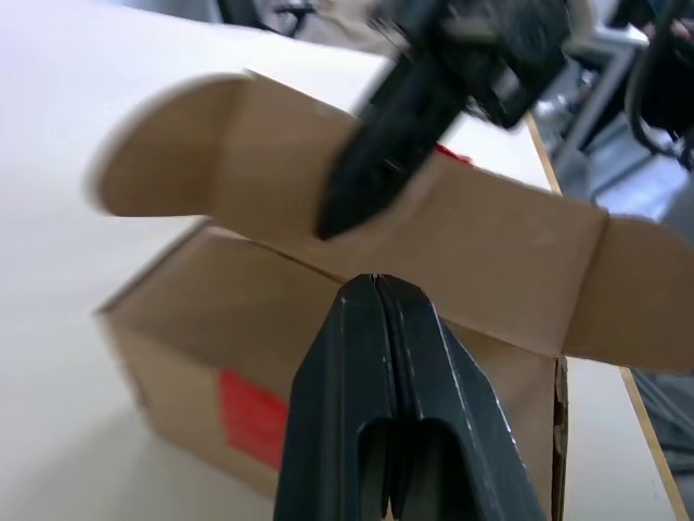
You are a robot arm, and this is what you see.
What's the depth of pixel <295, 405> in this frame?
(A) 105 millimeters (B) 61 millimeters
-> B
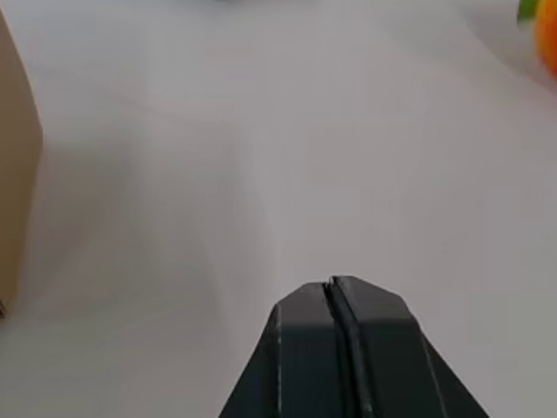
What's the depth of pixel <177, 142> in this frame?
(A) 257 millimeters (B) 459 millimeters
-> A
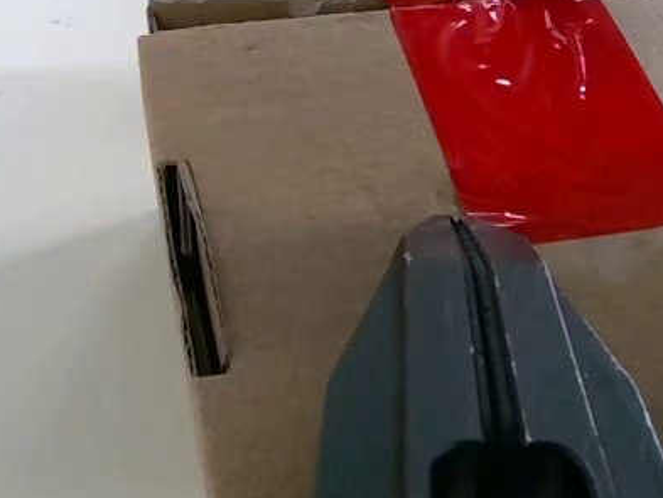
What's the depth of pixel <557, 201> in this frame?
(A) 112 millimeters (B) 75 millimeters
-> A
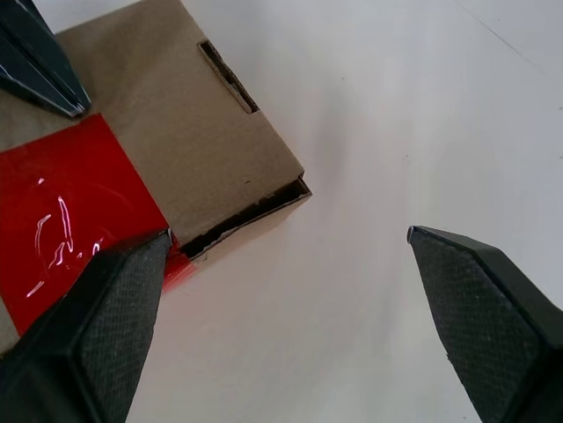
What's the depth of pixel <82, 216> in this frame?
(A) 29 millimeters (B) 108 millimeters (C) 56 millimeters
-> B
